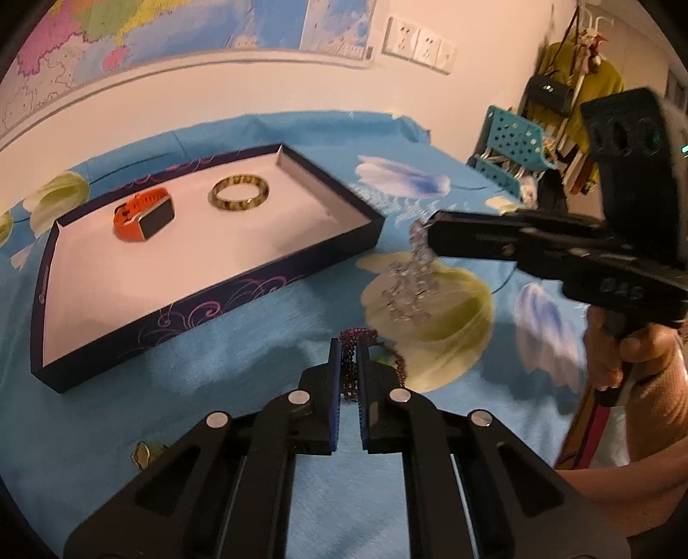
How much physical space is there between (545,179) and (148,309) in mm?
1432

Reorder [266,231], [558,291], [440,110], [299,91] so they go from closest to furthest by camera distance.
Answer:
1. [266,231]
2. [558,291]
3. [299,91]
4. [440,110]

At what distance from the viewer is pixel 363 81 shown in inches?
15.92

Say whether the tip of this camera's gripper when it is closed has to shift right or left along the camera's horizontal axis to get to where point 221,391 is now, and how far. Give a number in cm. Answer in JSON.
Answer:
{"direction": "left", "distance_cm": 7.0}

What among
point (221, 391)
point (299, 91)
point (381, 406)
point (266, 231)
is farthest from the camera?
point (299, 91)

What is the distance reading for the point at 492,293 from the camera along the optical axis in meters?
0.23

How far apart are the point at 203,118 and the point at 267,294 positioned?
11.92 inches

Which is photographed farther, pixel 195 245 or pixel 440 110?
pixel 440 110

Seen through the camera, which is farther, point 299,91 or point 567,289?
point 299,91

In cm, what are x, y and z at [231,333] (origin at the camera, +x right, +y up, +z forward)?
(-7.2, -3.5, 15.4)

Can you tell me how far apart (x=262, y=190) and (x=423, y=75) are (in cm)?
50.9

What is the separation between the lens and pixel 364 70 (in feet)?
1.27

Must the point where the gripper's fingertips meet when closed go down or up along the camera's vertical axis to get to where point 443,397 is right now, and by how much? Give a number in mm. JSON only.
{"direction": "down", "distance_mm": 43}

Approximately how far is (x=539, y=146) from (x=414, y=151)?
0.59 m

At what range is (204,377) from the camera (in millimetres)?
130

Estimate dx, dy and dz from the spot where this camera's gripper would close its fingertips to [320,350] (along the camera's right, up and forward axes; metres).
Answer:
(-0.016, -0.011, 0.029)

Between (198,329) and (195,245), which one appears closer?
(198,329)

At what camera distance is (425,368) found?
163mm

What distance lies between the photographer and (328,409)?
7.6 centimetres

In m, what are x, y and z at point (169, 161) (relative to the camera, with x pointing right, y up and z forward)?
(-0.239, 0.156, 0.275)

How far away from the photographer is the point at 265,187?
256 millimetres

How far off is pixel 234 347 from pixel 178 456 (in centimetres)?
10.3

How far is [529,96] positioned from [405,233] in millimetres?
1252

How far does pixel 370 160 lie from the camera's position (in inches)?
14.72

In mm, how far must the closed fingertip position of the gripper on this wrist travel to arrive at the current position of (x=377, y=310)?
64

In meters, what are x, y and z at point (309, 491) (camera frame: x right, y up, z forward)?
(-0.019, -0.108, 0.101)

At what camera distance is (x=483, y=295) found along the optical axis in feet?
0.72
